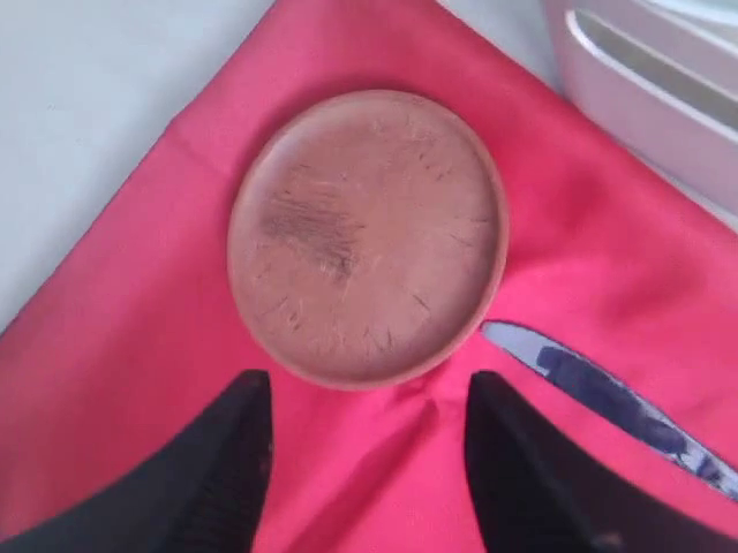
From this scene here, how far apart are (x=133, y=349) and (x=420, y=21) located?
0.795 feet

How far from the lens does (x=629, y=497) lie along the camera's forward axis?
7.3 cm

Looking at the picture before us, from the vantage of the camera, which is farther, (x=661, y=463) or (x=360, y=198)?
(x=360, y=198)

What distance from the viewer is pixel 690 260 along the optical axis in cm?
23.7

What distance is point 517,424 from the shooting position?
9.2 cm

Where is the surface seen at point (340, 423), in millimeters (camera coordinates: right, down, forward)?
(-13, 84, 281)

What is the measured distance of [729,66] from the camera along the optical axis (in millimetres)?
128

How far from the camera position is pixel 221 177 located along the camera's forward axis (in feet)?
1.076

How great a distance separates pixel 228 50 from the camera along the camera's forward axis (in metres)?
0.351

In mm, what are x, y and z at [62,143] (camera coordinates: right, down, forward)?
(-205, -74, 386)

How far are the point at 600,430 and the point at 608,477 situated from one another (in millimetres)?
179

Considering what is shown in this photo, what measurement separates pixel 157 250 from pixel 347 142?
0.432 feet

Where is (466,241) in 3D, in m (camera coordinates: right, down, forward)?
(0.048, -0.006, 0.270)

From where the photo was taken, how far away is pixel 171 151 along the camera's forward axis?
0.341 meters

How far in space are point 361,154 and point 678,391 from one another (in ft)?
0.591

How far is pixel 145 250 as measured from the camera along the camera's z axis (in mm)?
339

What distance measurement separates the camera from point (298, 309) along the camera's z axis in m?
0.297

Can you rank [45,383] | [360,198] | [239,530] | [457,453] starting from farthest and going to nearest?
[45,383]
[360,198]
[457,453]
[239,530]

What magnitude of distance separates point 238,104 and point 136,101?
0.084 m

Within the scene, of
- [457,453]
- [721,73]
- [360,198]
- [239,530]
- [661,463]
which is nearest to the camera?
[239,530]

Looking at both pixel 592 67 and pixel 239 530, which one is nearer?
pixel 239 530

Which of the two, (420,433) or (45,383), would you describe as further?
(45,383)

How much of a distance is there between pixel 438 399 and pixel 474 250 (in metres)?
0.072
